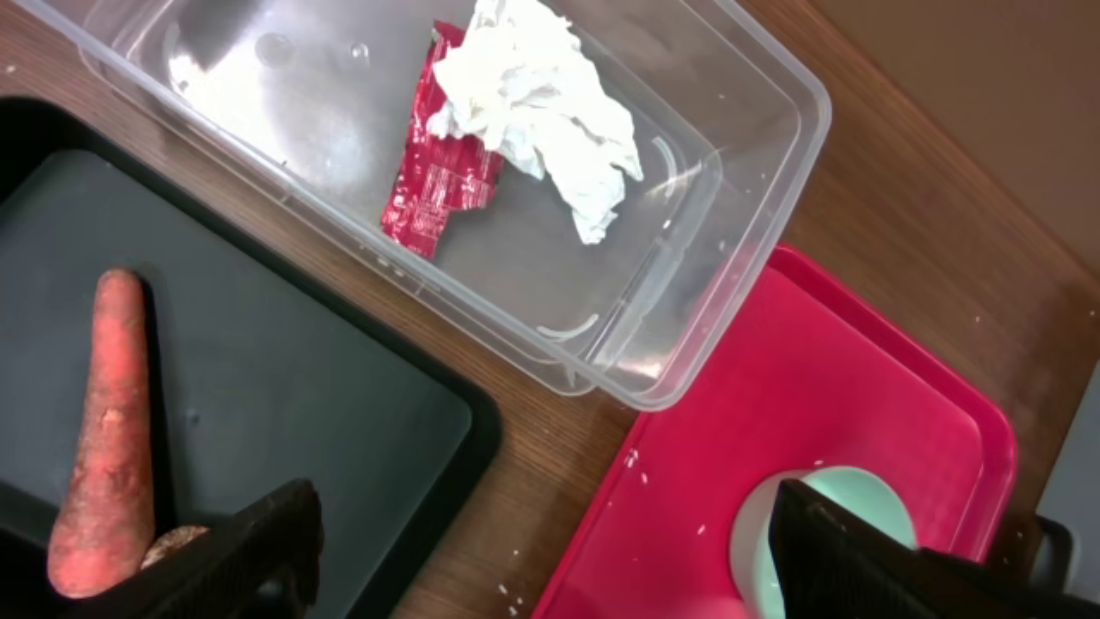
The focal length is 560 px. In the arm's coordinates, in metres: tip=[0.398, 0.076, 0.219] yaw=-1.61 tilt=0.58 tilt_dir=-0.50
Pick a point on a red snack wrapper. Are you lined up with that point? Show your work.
Red snack wrapper: pixel (449, 172)
Where the gripper would land: (436, 392)
Error right in the picture ~ 0.002 m
Error up in the picture ~ 0.118 m
Picture right, in the arm's axes = (cos(yaw), sin(yaw)) = (cos(-1.61), sin(-1.61)) = (-0.039, -0.999)
Picture up, in the arm's axes = (-sin(yaw), cos(yaw)) = (0.999, -0.039)
Move = error right * picture right + error up * picture up = 0.002 * (-0.039, -0.999) + 0.118 * (0.999, -0.039) = (0.118, -0.007) m
New position = tip + move = (0.398, 0.076) + (0.118, -0.007) = (0.516, 0.069) m
Distance to move = sqrt(0.118**2 + (-0.007)**2) = 0.118 m
Lined up (within 0.02 m)? 0.118 >= 0.02, so no
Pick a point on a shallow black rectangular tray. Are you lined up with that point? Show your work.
Shallow black rectangular tray: pixel (299, 394)
Where the gripper would land: (436, 392)
Error right in the picture ~ -0.071 m
Error up in the picture ~ -0.001 m
Picture right, in the arm's axes = (cos(yaw), sin(yaw)) = (cos(-1.61), sin(-1.61)) = (-0.039, -0.999)
Picture up, in the arm's axes = (-sin(yaw), cos(yaw)) = (0.999, -0.039)
Move = error right * picture right + error up * picture up = -0.071 * (-0.039, -0.999) + (-0.001) * (0.999, -0.039) = (0.002, 0.071) m
New position = tip + move = (0.398, 0.076) + (0.002, 0.071) = (0.400, 0.147) m
Distance to move = sqrt(0.002**2 + 0.071**2) = 0.071 m
Lined up (within 0.02 m)? 0.071 >= 0.02, so no
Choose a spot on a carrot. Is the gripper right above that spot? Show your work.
Carrot: pixel (100, 539)
Where the gripper would land: (436, 392)
Error right in the picture ~ -0.144 m
Error up in the picture ~ -0.058 m
Picture right, in the arm's axes = (cos(yaw), sin(yaw)) = (cos(-1.61), sin(-1.61)) = (-0.039, -0.999)
Picture up, in the arm's axes = (-sin(yaw), cos(yaw)) = (0.999, -0.039)
Move = error right * picture right + error up * picture up = -0.144 * (-0.039, -0.999) + (-0.058) * (0.999, -0.039) = (-0.052, 0.146) m
New position = tip + move = (0.398, 0.076) + (-0.052, 0.146) = (0.346, 0.222) m
Distance to move = sqrt((-0.052)**2 + 0.146**2) = 0.155 m
Lined up (within 0.02 m)? 0.155 >= 0.02, so no
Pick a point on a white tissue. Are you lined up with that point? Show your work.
White tissue: pixel (518, 78)
Where the gripper would land: (436, 392)
Error right in the picture ~ 0.035 m
Error up in the picture ~ 0.164 m
Picture right, in the arm's axes = (cos(yaw), sin(yaw)) = (cos(-1.61), sin(-1.61)) = (-0.039, -0.999)
Picture up, in the arm's axes = (-sin(yaw), cos(yaw)) = (0.999, -0.039)
Move = error right * picture right + error up * picture up = 0.035 * (-0.039, -0.999) + 0.164 * (0.999, -0.039) = (0.162, -0.041) m
New position = tip + move = (0.398, 0.076) + (0.162, -0.041) = (0.560, 0.035) m
Distance to move = sqrt(0.162**2 + (-0.041)**2) = 0.167 m
Lined up (within 0.02 m)? 0.167 >= 0.02, so no
